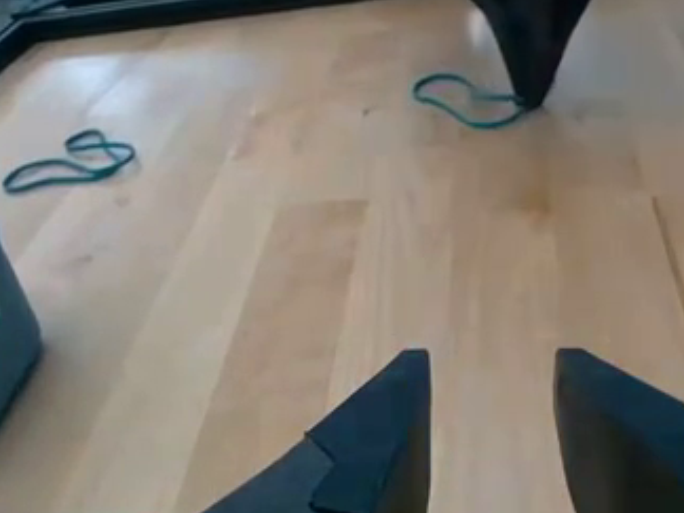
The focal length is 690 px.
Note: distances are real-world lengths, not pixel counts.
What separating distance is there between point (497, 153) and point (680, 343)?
0.517ft

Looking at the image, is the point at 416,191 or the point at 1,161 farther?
the point at 1,161

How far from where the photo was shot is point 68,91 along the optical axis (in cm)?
55.9

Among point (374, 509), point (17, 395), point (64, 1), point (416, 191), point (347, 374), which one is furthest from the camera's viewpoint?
point (64, 1)

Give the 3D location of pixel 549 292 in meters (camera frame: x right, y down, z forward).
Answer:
(0.087, 0.015, 0.278)

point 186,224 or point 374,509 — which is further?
point 186,224

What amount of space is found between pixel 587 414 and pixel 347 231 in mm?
259

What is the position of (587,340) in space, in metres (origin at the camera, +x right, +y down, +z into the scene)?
(0.095, 0.033, 0.255)

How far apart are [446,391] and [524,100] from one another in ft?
0.687

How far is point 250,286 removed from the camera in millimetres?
327

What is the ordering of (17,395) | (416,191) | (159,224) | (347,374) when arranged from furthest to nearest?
(159,224) > (416,191) > (17,395) > (347,374)

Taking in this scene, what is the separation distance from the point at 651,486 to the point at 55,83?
1.939 feet

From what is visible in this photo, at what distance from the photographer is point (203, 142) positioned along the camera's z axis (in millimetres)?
448

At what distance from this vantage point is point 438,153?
37.9cm

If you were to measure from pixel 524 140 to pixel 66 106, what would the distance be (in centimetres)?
34.9

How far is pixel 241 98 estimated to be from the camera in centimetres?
48.6

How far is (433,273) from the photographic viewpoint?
0.304 meters

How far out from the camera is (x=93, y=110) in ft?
1.707

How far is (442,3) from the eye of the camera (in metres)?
0.545

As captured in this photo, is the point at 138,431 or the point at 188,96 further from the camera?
the point at 188,96

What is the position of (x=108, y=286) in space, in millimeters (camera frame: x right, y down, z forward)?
(-113, 15, 352)

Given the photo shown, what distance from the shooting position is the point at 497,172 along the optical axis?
1.155 ft

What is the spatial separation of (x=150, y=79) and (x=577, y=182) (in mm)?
351
